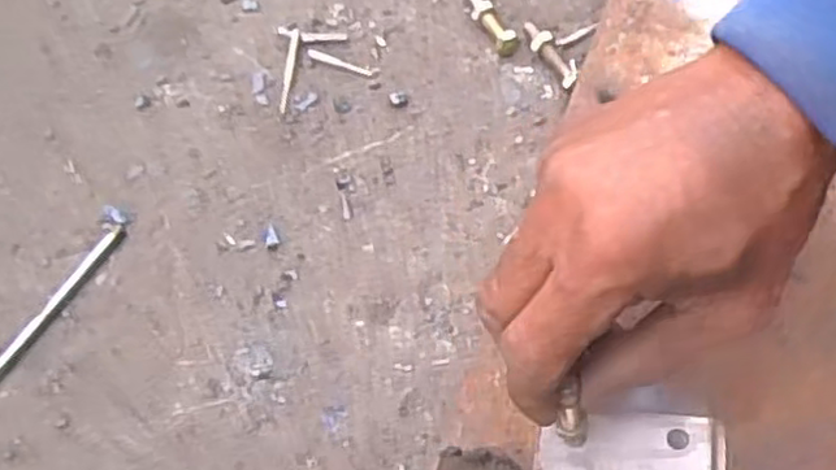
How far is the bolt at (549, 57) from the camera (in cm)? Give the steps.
Edges: (525, 22), (574, 84)
Physical span ≈ 4.0 cm
Apparent span = √((574 − 525)² + (84 − 22)²) = 79 px
Focal length ≈ 840 px
Distance = focal length × physical span ÷ apparent span = 840 × 4.0 ÷ 79 = 42.5 cm
